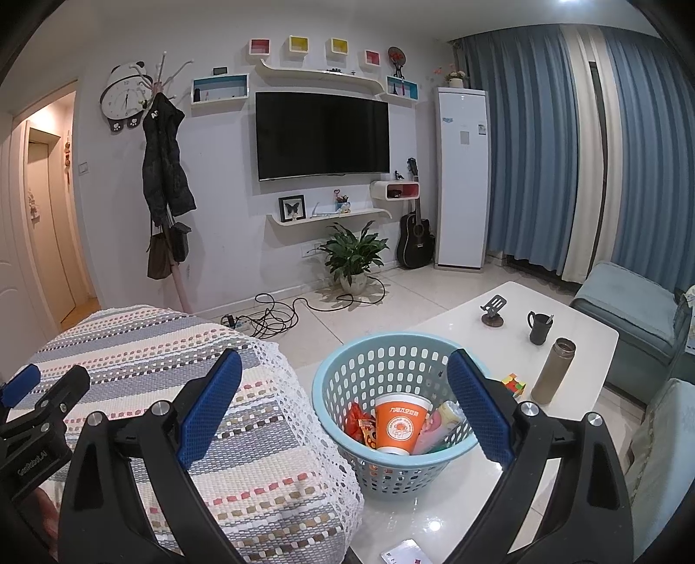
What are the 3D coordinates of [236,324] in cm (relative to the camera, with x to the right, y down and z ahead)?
(-74.9, 28.7, 169.0)

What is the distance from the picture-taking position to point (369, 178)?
6.925 ft

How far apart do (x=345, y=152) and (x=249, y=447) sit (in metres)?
2.006

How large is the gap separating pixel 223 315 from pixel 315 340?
0.753 meters

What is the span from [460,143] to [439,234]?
883 mm

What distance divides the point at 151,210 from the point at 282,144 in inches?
38.27

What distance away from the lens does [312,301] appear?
6.489ft

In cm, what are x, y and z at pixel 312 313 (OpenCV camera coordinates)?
(-24.1, 21.5, 183.3)

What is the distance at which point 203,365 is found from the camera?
0.956 ft

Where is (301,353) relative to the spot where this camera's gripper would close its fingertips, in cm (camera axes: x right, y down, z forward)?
(-25.7, 36.2, 131.2)

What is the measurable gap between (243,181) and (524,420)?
6.143ft

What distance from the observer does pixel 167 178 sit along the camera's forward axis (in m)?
1.019

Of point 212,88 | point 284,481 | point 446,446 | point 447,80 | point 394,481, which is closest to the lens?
point 284,481

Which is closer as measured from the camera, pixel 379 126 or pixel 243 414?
pixel 243 414

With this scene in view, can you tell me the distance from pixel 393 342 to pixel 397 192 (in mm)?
1943

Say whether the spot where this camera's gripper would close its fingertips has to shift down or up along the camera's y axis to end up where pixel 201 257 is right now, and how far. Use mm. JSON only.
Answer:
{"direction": "up", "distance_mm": 203}

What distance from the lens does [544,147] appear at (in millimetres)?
1636

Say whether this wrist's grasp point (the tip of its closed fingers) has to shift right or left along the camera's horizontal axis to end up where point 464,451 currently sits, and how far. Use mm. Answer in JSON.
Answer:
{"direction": "right", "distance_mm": 137}

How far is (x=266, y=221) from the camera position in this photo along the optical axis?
5.879 ft

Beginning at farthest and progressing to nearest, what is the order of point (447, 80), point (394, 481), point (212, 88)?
1. point (447, 80)
2. point (212, 88)
3. point (394, 481)

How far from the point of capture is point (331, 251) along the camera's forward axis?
6.231 ft

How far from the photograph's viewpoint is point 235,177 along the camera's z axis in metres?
1.575

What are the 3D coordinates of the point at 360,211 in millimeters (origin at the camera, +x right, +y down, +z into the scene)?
(107, -548, 2040)

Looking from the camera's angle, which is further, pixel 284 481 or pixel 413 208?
pixel 413 208

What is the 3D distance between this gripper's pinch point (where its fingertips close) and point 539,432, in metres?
0.094

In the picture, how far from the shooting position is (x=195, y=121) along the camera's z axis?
129.3 centimetres
